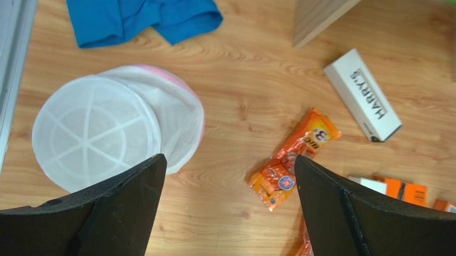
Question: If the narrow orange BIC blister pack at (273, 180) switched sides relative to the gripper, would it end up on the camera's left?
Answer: yes

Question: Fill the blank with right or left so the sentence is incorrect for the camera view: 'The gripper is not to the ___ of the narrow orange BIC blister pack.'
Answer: left

